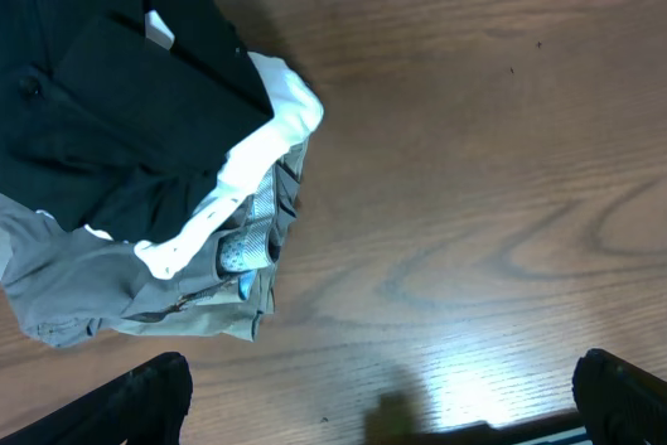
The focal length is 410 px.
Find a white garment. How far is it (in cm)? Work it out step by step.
Location: (252, 155)
Opposite edges: (172, 276), (293, 71)
Size in the image = √((293 − 172)² + (276 − 71)²) = 238 px
Real size ≈ 20.7 cm
Depth = focal length × real size ÷ size in the image = 410 × 20.7 ÷ 238 = 35.7 cm
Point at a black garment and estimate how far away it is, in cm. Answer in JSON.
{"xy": [116, 117], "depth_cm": 25.6}
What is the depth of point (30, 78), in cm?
24.0
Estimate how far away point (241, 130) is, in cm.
29.2
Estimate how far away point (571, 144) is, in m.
0.410
